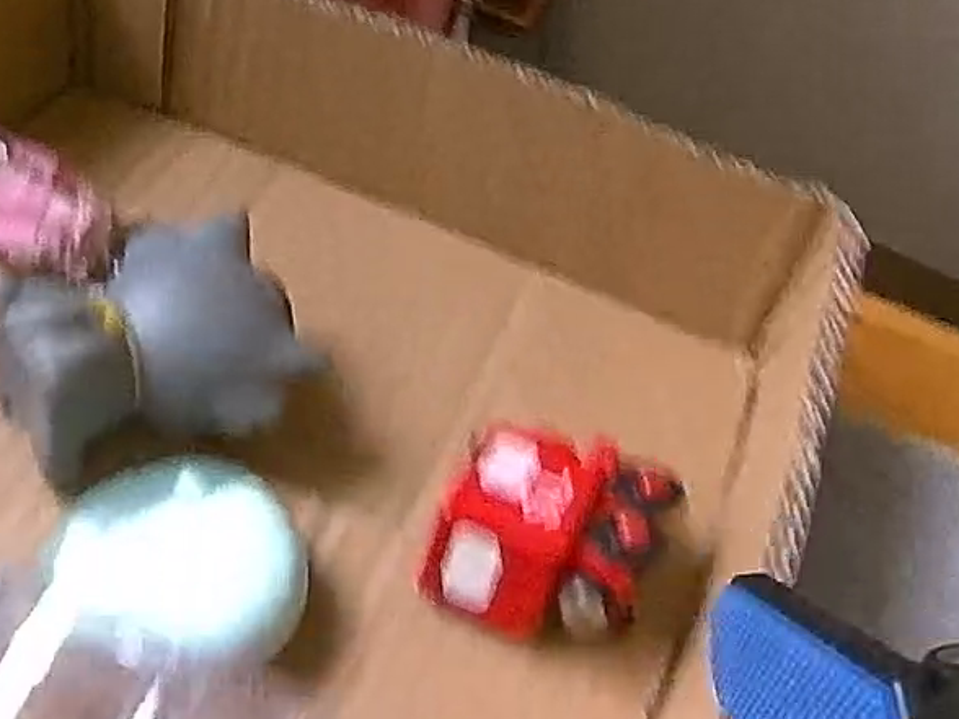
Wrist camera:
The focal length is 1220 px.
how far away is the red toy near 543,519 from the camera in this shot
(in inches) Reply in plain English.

Measured from the camera, the red toy near 543,519 is 10.2 in away.

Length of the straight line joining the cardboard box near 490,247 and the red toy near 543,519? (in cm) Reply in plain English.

The distance from the cardboard box near 490,247 to the red toy near 543,519 is 13.2 cm.

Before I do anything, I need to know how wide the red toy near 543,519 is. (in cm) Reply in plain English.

The red toy near 543,519 is roughly 4.6 cm across.

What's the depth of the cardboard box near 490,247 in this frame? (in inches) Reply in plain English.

The z-distance from the camera to the cardboard box near 490,247 is 14.7 in.

